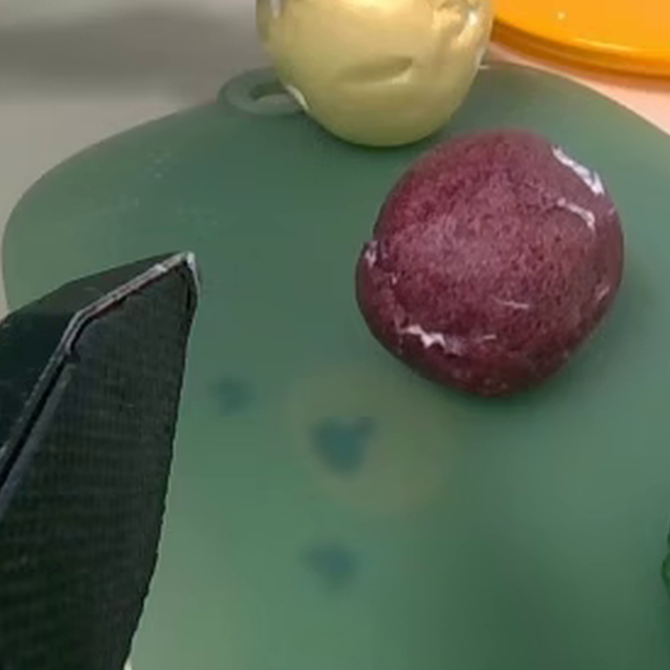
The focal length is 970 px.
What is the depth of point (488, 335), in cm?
20.4
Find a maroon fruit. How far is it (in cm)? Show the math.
Pixel: (490, 264)
Opposite edges: (414, 369), (566, 156)
Size in the image = sqrt((566 - 414)**2 + (369 - 156)**2) = 262 px
Physical size ~ 5.9 cm
Depth = focal length * physical size / size in the image = 970 * 5.9 / 262 = 21.8 cm
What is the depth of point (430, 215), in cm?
20.7
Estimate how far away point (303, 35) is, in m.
0.28
